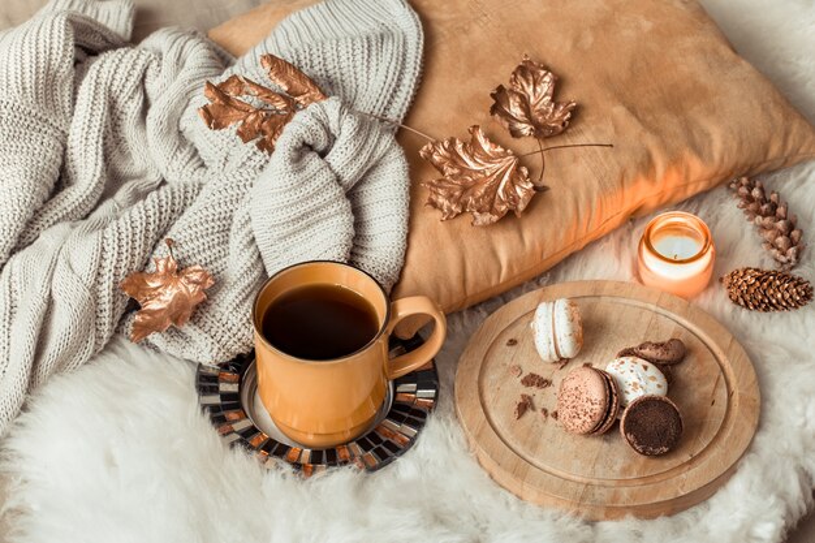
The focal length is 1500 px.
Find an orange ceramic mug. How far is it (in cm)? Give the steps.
Location: (337, 379)
Endpoints: (280, 430), (387, 294)
Size in pixels = √((387 - 280)² + (430 - 294)²) = 173 px
Actual size ≈ 10.8 cm
Depth = focal length × actual size / size in pixels = 1500 × 10.8 / 173 = 93.6 cm
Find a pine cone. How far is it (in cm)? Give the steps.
Location: (771, 220)
Endpoints: (741, 177), (797, 262)
Size in pixels = √((797 - 741)² + (262 - 177)²) = 102 px
Actual size ≈ 7.5 cm
Depth = focal length × actual size / size in pixels = 1500 × 7.5 / 102 = 110.3 cm
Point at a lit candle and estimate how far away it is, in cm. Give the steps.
Location: (677, 254)
Endpoints: (671, 211), (684, 297)
Size in pixels = √((684 - 671)² + (297 - 211)²) = 87 px
Actual size ≈ 6.2 cm
Depth = focal length × actual size / size in pixels = 1500 × 6.2 / 87 = 106.9 cm
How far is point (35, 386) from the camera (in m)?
1.002
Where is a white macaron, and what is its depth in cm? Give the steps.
Location: (557, 330)
Endpoints: (556, 361), (560, 298)
Size in pixels = √((560 - 556)² + (361 - 298)²) = 63 px
Actual size ≈ 4.1 cm
Depth = focal length × actual size / size in pixels = 1500 × 4.1 / 63 = 97.6 cm
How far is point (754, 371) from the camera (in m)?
0.997
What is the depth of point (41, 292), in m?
1.006
